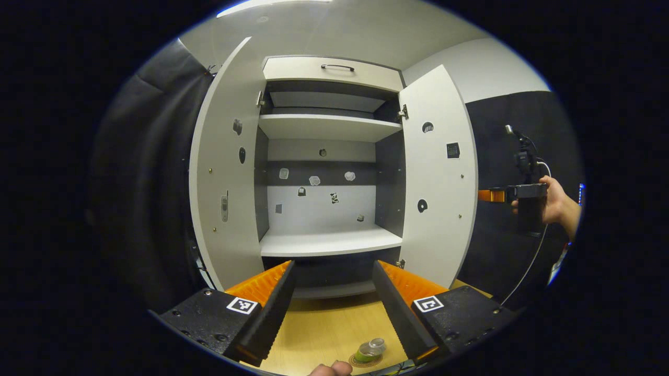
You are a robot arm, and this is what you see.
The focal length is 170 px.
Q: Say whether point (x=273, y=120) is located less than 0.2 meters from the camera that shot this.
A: nope
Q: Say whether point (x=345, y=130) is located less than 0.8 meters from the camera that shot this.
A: yep
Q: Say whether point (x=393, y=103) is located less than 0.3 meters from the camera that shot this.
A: nope
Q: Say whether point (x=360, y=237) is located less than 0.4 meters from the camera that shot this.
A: nope
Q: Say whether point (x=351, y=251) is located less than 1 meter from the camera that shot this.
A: yep
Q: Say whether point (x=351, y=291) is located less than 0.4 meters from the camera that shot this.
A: nope
